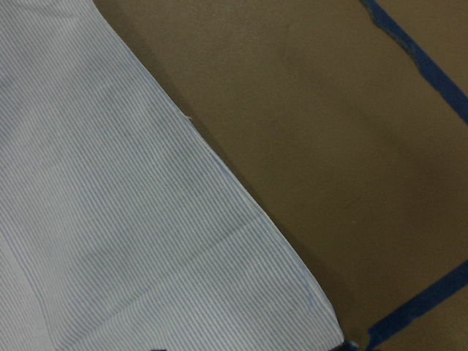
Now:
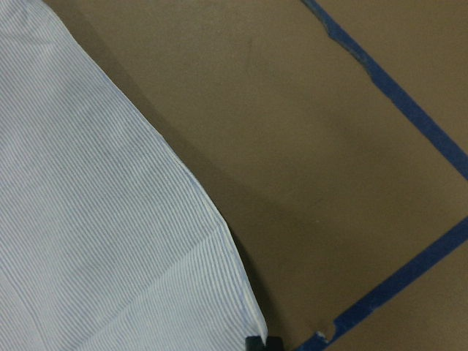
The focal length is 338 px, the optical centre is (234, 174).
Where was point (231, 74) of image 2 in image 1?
[266, 56]
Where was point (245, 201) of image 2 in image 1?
[275, 193]
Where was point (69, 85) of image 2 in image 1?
[91, 60]
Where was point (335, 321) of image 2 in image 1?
[369, 330]
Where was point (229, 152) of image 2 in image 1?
[260, 140]
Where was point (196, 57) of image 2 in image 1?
[229, 37]
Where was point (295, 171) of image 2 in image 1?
[332, 163]
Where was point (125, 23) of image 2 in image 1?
out of view
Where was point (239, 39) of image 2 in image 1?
[277, 21]
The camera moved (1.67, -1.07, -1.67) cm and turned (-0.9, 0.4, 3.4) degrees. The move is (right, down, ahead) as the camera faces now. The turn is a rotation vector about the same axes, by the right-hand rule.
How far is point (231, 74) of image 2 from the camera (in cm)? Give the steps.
Same point in image 1: (266, 56)
Lens distortion: small
With the camera's turn undone = (266, 56) rotated by (0.9, -0.4, -3.4) degrees = (257, 48)
Disparity in x = 257 - 231 = 26 px
Pixels from centre = 257 - 234 = 23 px
Depth = (focal length × move right - pixels from centre × move ahead) / disparity = (338 × 1.67 - 23 × (-1.67)) / 26 = (564.46 - (-38.41)) / 26 = 602.87 / 26 = 23.2 cm
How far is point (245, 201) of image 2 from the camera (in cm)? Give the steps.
Same point in image 1: (275, 193)
Lens distortion: small
With the camera's turn undone = (275, 193) rotated by (0.9, -0.4, -3.4) degrees = (273, 185)
Disparity in x = 273 - 245 = 28 px
Pixels from centre = 273 - 234 = 39 px
Depth = (focal length × move right - pixels from centre × move ahead) / disparity = (338 × 1.67 - 39 × (-1.67)) / 28 = (564.46 - (-65.13)) / 28 = 629.59 / 28 = 22.5 cm
